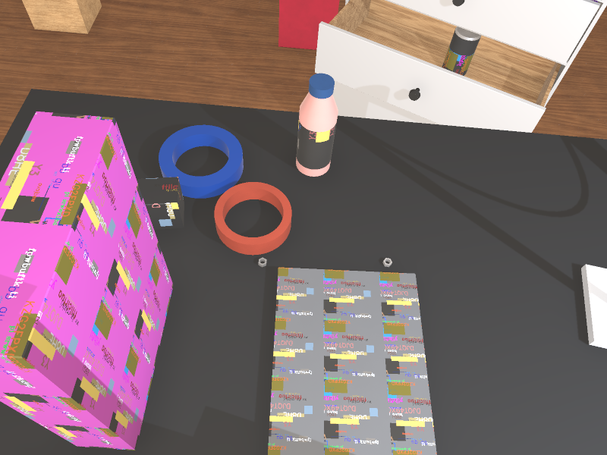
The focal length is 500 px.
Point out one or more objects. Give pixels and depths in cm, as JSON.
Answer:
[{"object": "bottle", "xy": [316, 127], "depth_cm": 61.3}, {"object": "box", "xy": [78, 283], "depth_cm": 32.4}]

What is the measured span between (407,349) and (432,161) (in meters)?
0.297

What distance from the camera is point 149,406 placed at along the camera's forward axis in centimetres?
51.0

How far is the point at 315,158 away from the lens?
66.0 centimetres

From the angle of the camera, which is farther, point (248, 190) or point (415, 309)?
point (248, 190)

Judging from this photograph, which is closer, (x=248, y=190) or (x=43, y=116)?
(x=43, y=116)

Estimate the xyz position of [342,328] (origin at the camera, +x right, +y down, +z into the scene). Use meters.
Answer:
(0.044, 0.113, 0.556)

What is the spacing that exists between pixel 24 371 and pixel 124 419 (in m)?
0.181

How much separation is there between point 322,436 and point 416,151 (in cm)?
42.4

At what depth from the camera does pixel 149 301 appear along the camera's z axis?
0.493 m

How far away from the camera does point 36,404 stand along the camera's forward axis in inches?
13.73

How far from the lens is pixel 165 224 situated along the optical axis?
62.0 cm

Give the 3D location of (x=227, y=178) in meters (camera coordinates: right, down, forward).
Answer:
(-0.100, -0.064, 0.651)

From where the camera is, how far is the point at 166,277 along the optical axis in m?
0.552

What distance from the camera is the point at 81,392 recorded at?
1.126 feet

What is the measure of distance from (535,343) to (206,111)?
1.796 feet

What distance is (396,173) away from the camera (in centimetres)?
70.4

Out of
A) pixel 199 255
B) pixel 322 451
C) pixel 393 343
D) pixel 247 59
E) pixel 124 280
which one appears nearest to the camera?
pixel 124 280
